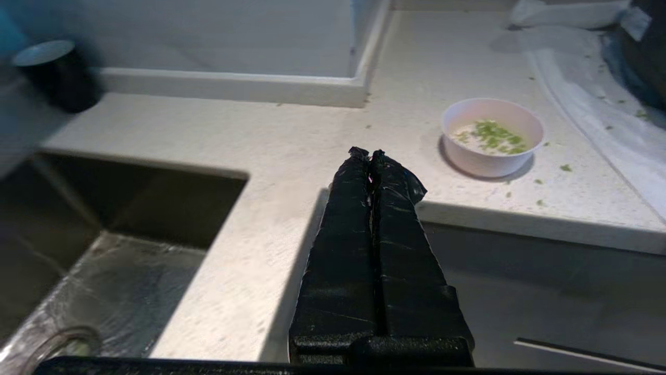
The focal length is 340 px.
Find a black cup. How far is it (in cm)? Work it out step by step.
Location: (58, 72)
Opposite edges: (41, 93), (82, 55)
Size in the image = √((82 − 41)² + (93 − 55)²) = 56 px
Actual size ≈ 9.4 cm
Depth = focal length × actual size / size in the image = 340 × 9.4 / 56 = 57.1 cm
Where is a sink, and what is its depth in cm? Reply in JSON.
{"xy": [104, 271], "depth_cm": 62.5}
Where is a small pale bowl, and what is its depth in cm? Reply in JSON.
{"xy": [476, 162], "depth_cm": 39.9}
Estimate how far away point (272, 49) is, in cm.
51.5
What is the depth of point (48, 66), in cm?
53.8
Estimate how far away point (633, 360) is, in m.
0.60
